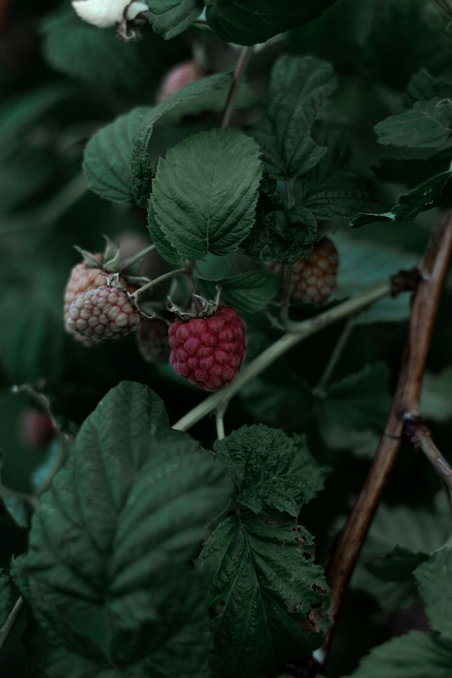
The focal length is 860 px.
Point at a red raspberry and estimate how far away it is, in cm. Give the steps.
Position in the image: (209, 348)
Opposite edges: (180, 375), (241, 318)
Size in pixels = √((241 − 180)² + (375 − 318)²) = 83 px
Physical size ≈ 2.0 cm
Depth = focal length × physical size ÷ size in pixels = 860 × 2.0 ÷ 83 = 20.7 cm
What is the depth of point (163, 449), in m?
0.19
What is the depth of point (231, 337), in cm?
20.7
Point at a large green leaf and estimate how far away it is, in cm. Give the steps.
Position in the image: (134, 137)
Opposite edges: (89, 185), (229, 73)
Size in pixels = √((229 − 89)² + (185 − 73)²) = 179 px
Physical size ≈ 4.6 cm
Depth = focal length × physical size ÷ size in pixels = 860 × 4.6 ÷ 179 = 22.1 cm
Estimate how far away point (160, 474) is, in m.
0.19
